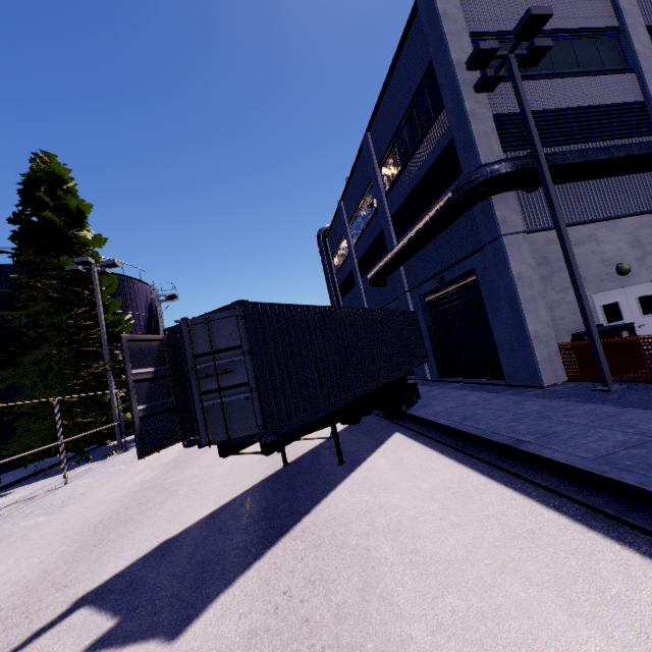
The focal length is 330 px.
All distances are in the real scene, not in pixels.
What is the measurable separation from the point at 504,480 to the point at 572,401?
3941mm

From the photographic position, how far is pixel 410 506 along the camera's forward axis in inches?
198

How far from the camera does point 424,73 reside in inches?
526

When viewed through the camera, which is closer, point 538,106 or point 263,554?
point 263,554

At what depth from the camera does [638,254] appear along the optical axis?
11.8m

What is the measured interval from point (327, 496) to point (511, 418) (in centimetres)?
458

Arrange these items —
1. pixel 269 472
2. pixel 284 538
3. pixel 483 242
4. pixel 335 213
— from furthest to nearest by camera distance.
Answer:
pixel 335 213, pixel 483 242, pixel 269 472, pixel 284 538

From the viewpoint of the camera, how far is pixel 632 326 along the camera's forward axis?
9570mm

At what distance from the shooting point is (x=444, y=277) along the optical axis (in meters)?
14.8

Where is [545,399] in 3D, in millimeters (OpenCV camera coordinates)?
(5651, 1901, 8391)

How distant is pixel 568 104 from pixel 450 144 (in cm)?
447

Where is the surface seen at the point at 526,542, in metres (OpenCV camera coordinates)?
(2.26, 2.44, 3.67)

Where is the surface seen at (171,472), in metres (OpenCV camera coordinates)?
(-4.98, 4.72, 10.52)

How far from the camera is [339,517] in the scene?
17.0 feet

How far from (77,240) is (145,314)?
28.9 feet

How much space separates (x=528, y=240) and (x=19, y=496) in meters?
19.4

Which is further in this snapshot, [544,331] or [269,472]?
[544,331]

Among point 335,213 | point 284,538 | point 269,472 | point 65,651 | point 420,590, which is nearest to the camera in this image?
point 420,590

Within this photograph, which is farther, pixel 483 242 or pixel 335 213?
pixel 335 213

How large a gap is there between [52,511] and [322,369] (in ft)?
28.2

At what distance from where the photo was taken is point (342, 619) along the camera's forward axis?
3156 mm

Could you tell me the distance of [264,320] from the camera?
6.06 metres

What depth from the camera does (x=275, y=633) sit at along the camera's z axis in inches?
125
